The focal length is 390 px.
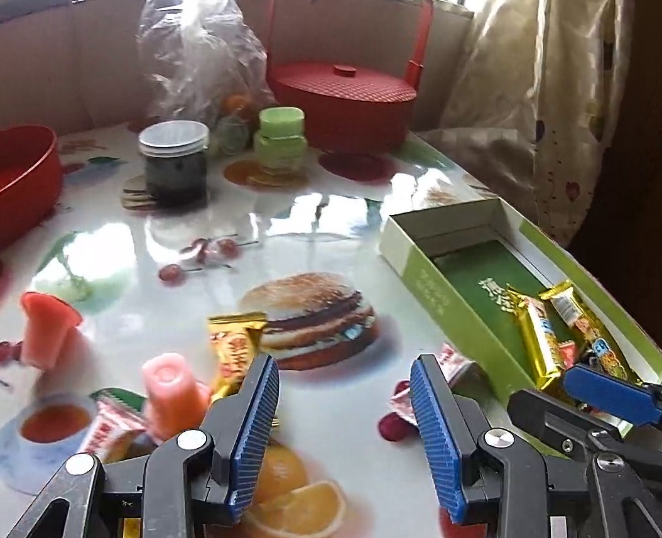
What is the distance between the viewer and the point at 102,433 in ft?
0.530

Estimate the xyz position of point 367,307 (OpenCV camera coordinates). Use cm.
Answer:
(2.6, 2.8, 28.2)

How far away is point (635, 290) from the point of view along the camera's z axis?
80.6 cm

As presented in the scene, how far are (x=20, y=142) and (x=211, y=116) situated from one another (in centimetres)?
25.9

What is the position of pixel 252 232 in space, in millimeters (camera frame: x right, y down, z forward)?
(-68, -32, 329)

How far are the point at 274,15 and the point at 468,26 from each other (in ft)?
1.476

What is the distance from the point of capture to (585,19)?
50.6 cm

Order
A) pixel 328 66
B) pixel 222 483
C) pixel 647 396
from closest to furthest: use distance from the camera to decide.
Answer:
pixel 222 483
pixel 647 396
pixel 328 66

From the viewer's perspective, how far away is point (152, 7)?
1.110ft

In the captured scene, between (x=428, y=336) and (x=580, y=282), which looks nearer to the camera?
(x=428, y=336)

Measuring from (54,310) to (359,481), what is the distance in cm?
20.6

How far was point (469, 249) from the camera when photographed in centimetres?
34.9

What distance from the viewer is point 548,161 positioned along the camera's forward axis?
64.1 centimetres

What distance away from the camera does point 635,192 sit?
2.462 feet

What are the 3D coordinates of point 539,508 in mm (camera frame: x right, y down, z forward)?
(38, 44, 53)

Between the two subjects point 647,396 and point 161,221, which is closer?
point 647,396

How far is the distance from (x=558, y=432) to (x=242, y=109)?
1.440 feet

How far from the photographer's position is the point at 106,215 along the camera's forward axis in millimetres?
320

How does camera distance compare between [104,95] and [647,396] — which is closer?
[647,396]

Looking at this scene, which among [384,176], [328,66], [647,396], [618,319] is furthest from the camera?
[328,66]

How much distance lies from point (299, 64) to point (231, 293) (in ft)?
1.339

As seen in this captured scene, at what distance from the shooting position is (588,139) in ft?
1.987

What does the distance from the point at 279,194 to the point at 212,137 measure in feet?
0.377
